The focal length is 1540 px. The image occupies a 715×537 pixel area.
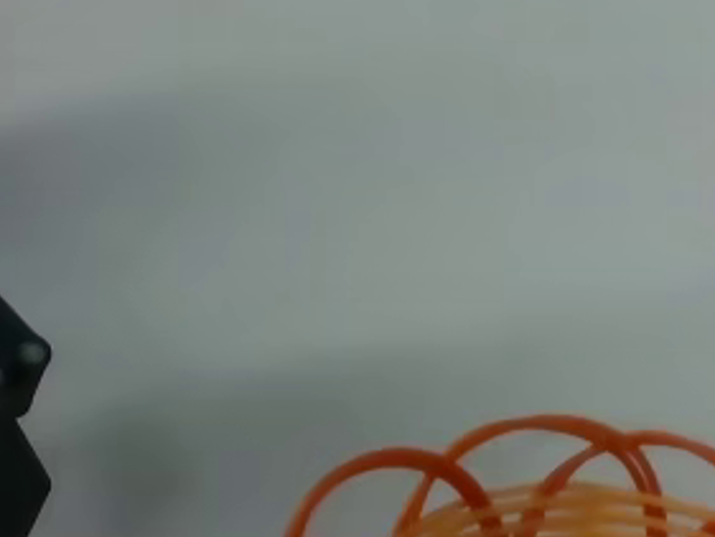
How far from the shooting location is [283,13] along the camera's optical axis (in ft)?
1.575

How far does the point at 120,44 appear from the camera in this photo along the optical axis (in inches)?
18.80

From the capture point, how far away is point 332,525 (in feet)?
1.023

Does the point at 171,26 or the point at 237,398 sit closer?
the point at 237,398

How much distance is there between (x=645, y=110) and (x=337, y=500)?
157 millimetres

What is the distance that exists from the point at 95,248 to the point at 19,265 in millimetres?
20

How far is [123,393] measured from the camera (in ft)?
1.157

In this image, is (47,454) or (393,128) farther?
(393,128)

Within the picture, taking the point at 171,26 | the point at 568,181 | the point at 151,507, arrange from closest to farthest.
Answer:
the point at 151,507 → the point at 568,181 → the point at 171,26

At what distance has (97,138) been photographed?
0.438m

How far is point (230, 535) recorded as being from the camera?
0.314m

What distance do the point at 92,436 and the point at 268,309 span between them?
54 millimetres

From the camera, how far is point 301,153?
1.374 ft

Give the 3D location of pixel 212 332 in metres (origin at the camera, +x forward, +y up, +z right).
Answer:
(0.366, -0.015, -0.035)

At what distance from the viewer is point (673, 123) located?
0.410 metres

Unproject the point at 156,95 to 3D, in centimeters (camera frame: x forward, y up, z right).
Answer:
(45.1, 5.0, -5.9)

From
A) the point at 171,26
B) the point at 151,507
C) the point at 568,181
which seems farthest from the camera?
the point at 171,26

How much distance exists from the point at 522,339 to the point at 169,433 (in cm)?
8.3

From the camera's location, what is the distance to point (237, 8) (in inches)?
19.14

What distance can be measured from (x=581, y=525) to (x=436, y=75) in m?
0.202

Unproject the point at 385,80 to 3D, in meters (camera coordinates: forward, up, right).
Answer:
(0.444, 0.054, 0.008)

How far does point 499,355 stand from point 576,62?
0.407 ft
